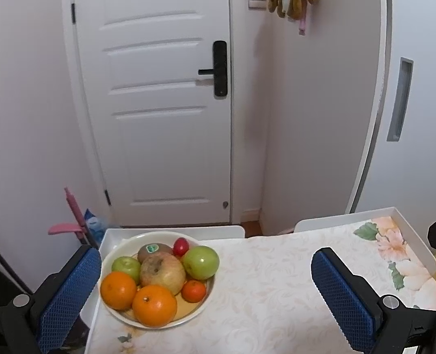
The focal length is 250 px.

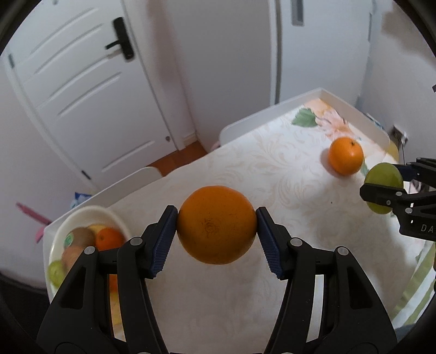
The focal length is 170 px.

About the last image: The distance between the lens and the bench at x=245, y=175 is 23 centimeters.
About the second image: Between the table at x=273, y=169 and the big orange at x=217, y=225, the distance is 16 centimeters.
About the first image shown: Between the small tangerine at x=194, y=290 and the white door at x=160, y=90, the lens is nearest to the small tangerine.
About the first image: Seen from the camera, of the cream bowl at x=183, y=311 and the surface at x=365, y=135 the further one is the surface at x=365, y=135.
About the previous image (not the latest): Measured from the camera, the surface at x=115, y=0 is 87 centimeters away.
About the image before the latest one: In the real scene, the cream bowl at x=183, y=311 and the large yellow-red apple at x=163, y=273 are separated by 7 centimeters, point to point.
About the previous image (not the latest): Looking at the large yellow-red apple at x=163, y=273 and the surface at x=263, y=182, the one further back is the surface at x=263, y=182.
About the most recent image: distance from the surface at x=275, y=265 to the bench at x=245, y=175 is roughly 17 centimeters
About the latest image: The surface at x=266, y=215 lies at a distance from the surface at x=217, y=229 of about 3 centimeters.
